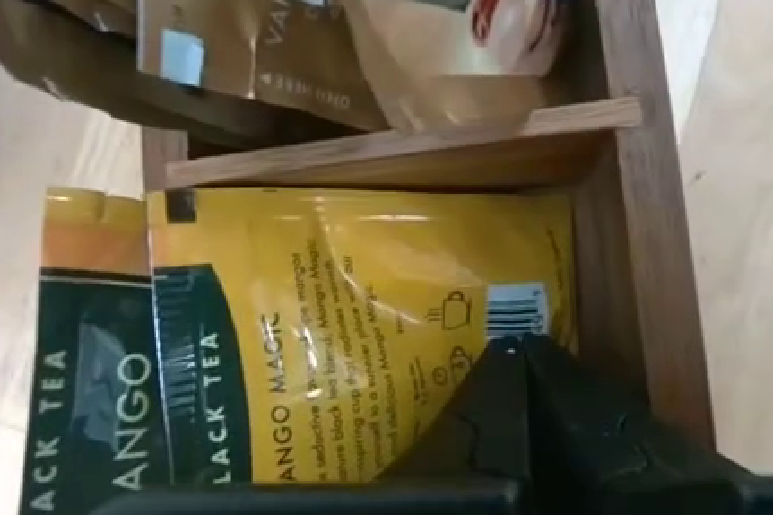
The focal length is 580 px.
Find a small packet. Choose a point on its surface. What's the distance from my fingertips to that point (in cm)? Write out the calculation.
Where the fingertips would meet: pixel (514, 351), depth: about 11.0 cm
Small packet: pixel (338, 295), depth: about 9.6 cm
Forward = object depth - fingertip depth = 9.6 - 11.0 = -1.4 cm
Right of the fingertips: about -3.0 cm
Down from the fingertips: about -1.2 cm
Distance = sqrt(forward^2 + right^2 + down^2) = sqrt((-1.4)^2 + (-3.0)^2 + (-1.2)^2) = 3.5 cm
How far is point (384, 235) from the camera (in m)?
0.10
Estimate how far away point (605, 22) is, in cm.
9.0
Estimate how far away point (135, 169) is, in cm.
14.1
